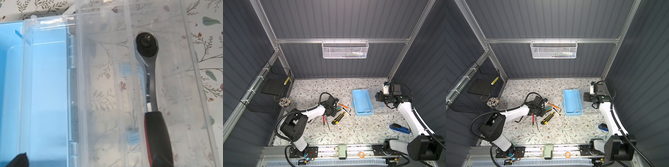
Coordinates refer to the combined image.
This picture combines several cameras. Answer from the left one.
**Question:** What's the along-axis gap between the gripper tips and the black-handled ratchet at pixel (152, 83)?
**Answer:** I'd say 0.081 metres.

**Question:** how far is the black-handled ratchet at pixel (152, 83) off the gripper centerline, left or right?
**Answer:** For the black-handled ratchet at pixel (152, 83): 0.068 metres to the right.

